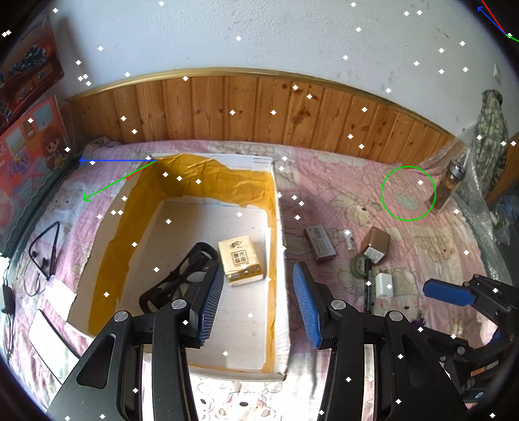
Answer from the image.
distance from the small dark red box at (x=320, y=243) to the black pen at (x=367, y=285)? 11.5 cm.
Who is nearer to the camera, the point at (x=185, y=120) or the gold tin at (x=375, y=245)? The gold tin at (x=375, y=245).
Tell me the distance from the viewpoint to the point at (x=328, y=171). 52.4 cm.
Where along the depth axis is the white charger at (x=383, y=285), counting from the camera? 28.3 cm.
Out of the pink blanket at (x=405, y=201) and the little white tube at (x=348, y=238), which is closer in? The little white tube.
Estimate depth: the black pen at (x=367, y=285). 28.5 cm.
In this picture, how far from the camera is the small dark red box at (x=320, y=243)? 34.0 cm.
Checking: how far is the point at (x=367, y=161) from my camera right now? 59.2 cm.
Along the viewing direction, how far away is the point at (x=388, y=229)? 39.6 cm.
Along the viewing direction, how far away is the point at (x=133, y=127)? 52.1 cm.
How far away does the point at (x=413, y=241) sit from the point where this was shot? 37.6 cm.
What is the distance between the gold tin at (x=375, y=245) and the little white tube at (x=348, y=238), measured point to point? 6.0 cm.
